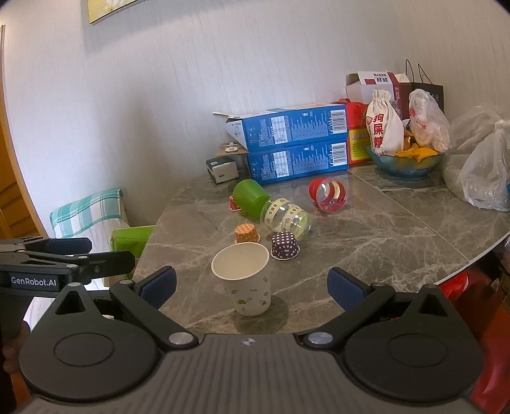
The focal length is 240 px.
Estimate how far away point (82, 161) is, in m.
0.851
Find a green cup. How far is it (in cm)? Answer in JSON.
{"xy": [250, 196], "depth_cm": 51.7}
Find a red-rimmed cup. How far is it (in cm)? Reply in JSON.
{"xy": [328, 193], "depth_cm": 48.4}
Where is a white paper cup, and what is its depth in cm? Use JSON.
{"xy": [239, 265], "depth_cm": 30.1}
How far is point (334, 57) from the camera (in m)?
0.774
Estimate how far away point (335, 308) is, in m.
0.277
